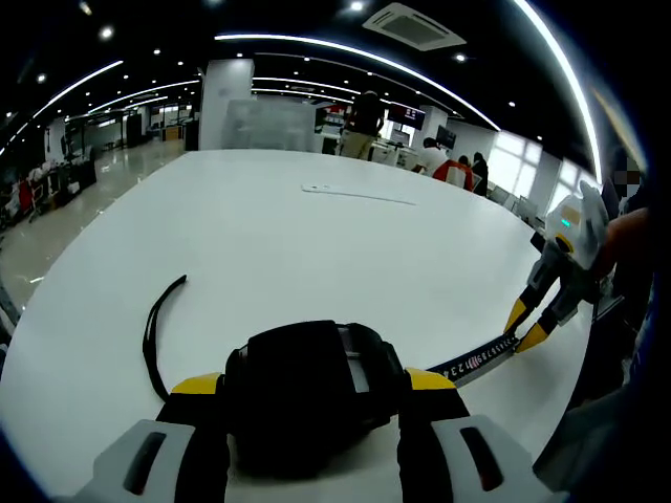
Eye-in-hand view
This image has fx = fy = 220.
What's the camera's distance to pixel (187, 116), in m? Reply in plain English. Its depth is about 4.10 meters.
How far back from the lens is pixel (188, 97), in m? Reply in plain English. 3.84 meters from the camera.
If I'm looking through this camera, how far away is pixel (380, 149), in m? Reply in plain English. About 3.36 meters.
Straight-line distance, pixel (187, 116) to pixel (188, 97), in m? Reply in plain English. Best guess: 0.59 meters.
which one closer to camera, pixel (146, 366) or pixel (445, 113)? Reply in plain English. Looks like pixel (146, 366).
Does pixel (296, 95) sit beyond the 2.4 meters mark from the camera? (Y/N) Y.
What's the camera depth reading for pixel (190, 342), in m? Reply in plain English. Somewhere near 0.15 meters.
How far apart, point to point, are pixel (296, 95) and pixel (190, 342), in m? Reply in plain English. The distance is about 7.09 meters.
